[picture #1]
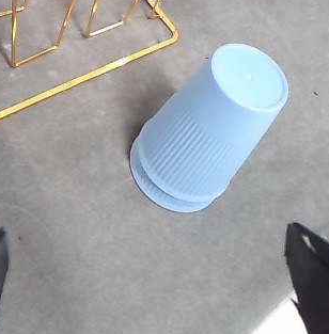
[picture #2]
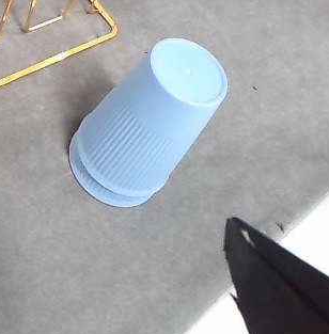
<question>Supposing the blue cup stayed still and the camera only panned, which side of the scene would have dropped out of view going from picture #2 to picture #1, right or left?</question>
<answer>Right.</answer>
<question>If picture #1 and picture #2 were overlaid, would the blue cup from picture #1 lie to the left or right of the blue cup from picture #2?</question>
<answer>Right.</answer>
